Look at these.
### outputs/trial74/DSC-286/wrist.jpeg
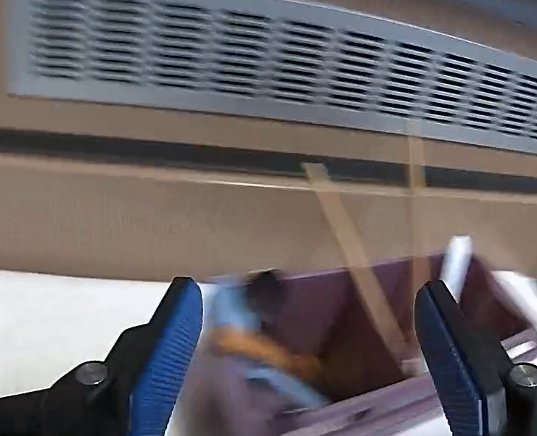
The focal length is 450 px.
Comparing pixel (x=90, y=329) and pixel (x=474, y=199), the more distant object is pixel (x=474, y=199).
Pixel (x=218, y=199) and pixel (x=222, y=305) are 5.2in apart.
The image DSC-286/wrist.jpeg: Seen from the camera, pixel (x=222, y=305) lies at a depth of 7.8in.
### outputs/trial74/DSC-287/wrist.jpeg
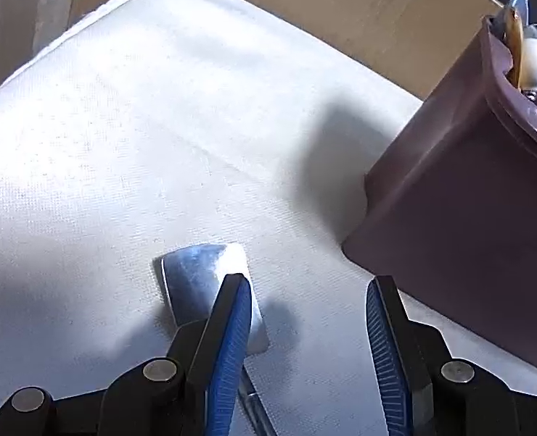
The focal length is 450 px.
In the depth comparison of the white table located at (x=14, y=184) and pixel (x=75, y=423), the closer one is pixel (x=75, y=423).
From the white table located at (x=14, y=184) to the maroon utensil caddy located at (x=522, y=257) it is 7.1in.
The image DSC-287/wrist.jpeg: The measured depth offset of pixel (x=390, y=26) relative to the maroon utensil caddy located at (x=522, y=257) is 5.7in.
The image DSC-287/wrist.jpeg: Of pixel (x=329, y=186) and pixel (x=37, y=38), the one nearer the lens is pixel (x=329, y=186).
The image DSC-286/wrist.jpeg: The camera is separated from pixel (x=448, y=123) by 11.9in.
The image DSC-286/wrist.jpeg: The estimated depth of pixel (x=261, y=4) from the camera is 9.1in.
